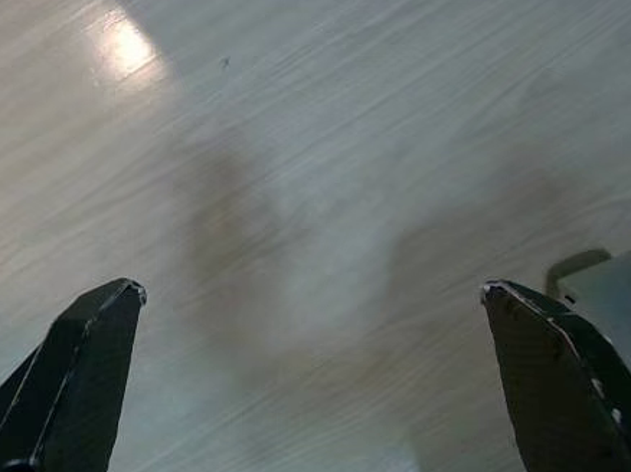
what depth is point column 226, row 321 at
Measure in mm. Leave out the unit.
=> 532
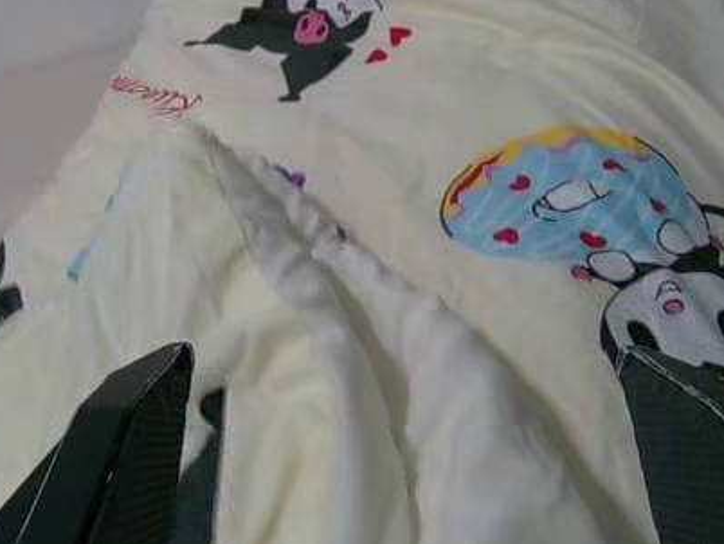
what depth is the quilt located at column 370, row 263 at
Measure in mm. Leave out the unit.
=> 338
